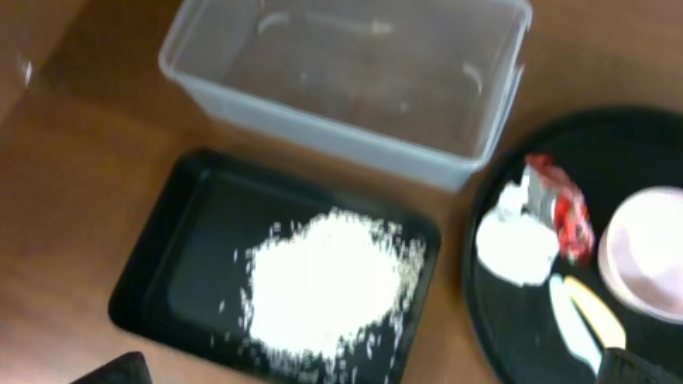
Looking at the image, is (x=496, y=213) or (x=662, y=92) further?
(x=662, y=92)

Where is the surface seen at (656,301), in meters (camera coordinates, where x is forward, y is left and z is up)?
(0.401, -0.295, -0.102)

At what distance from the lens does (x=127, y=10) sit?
58.6 centimetres

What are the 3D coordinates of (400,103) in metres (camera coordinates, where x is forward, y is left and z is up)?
(0.513, -0.066, 0.098)

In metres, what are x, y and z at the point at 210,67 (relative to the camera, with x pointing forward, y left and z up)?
(0.515, 0.140, 0.135)

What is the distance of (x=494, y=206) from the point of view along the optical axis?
443 millimetres

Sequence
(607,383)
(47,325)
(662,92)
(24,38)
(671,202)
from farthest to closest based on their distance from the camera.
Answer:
(24,38) → (662,92) → (47,325) → (671,202) → (607,383)

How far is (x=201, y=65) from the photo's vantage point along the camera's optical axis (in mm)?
499

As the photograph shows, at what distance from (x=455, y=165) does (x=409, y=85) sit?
170 millimetres

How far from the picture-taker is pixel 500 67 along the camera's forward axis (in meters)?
0.47

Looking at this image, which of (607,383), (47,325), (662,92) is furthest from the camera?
(662,92)

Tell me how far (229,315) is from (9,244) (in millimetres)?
243

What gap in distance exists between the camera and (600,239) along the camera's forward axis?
1.435 ft

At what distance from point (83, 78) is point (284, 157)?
0.26 meters

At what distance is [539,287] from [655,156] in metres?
0.20

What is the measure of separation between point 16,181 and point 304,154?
1.009 feet

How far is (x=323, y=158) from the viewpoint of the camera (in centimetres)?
49.5

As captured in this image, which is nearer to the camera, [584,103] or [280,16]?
[584,103]

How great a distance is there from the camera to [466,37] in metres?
0.49

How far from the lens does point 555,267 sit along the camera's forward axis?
43.1 cm

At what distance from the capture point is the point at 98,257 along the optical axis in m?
0.48

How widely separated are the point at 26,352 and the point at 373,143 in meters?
0.38
